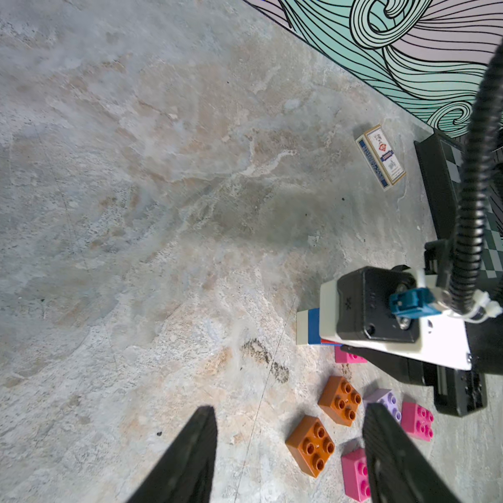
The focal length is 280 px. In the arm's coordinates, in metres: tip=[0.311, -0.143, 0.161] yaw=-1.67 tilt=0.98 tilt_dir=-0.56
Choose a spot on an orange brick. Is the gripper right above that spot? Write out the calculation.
Orange brick: at (309, 442)
Going straight down, the gripper lands at: (176, 392)
Offset right in the image ≈ 0.113 m
Offset up in the image ≈ -0.040 m
Image right, in the arm's axes = (cos(yaw), sin(yaw)) = (cos(-1.67), sin(-1.67)) = (-0.099, -0.995)
Image up, in the arm's axes = (-sin(yaw), cos(yaw)) = (0.995, -0.099)
Move = offset right * image right + offset up * image up = 0.113 * (-0.099, -0.995) + (-0.040) * (0.995, -0.099) = (-0.051, -0.108) m
New position = tip + move = (0.311, -0.143) + (-0.051, -0.108) = (0.260, -0.251) m
Distance to move = sqrt((-0.051)^2 + (-0.108)^2) = 0.119 m
Lined up (within 0.02 m)? 0.119 >= 0.02, so no
